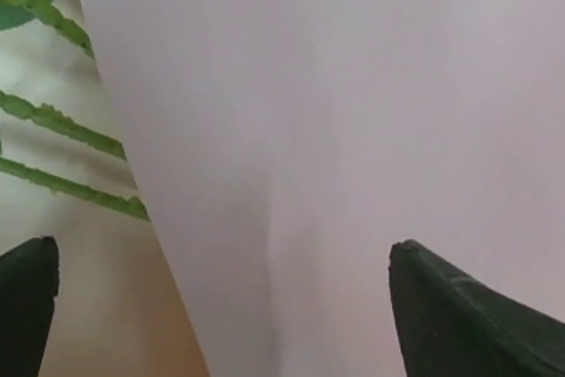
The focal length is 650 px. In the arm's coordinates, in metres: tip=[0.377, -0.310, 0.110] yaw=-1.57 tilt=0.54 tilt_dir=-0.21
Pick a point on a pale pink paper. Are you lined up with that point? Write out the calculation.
Pale pink paper: pixel (494, 50)
Spot straight below the gripper: (200, 143)
Gap right in the image ≈ 0.106 m
Gap up in the image ≈ 0.029 m
Image right, in the arm's axes = (cos(yaw), sin(yaw)) = (cos(-1.57), sin(-1.57)) = (0.001, -1.000)
Image up, in the arm's axes = (-sin(yaw), cos(yaw)) = (1.000, 0.001)
Move = gap right · image right + gap up · image up = 0.106 · (0.001, -1.000) + 0.029 · (1.000, 0.001) = (0.029, -0.106) m
New position = tip + move = (0.377, -0.310) + (0.029, -0.106) = (0.406, -0.416) m
Distance to move = √(0.029² + (-0.106)²) = 0.110 m
Lined up (within 0.02 m)? 0.110 ≥ 0.02, so no
